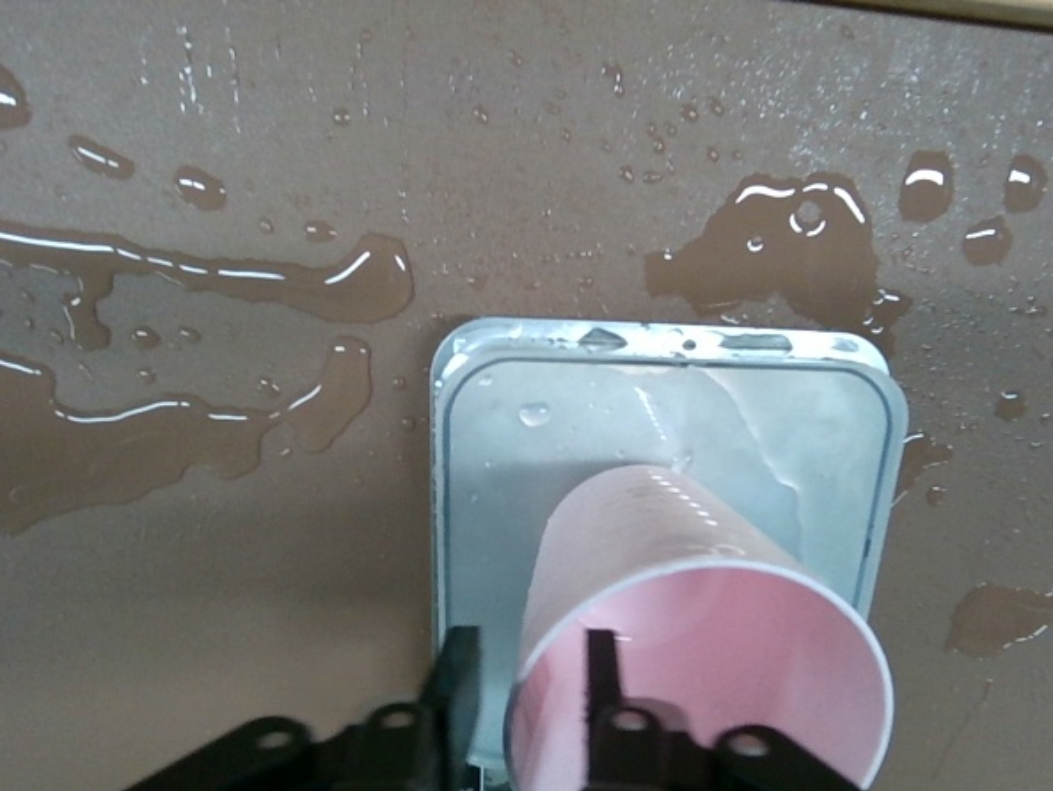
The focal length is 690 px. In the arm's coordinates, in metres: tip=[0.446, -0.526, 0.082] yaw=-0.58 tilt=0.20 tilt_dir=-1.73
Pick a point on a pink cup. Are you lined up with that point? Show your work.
Pink cup: at (732, 635)
Spot straight below the gripper: (530, 694)
Offset right in the image ≈ 0.062 m
Offset up in the image ≈ -0.012 m (as if seen from straight overhead; perspective puts the point's pixel above the landing spot)
Image right, in the arm's axes = (cos(yaw), sin(yaw)) = (cos(-0.58), sin(-0.58)) = (0.836, -0.548)
Image up, in the arm's axes = (-sin(yaw), cos(yaw)) = (0.548, 0.836)
Move = offset right × image right + offset up × image up = 0.062 × (0.836, -0.548) + (-0.012) × (0.548, 0.836) = (0.045, -0.044) m
Target = tip + move = (0.446, -0.526) + (0.045, -0.044) = (0.491, -0.570) m
Distance to move = √(0.045² + (-0.044)²) = 0.063 m
Lined up (within 0.02 m)? 0.063 ≥ 0.02, so no
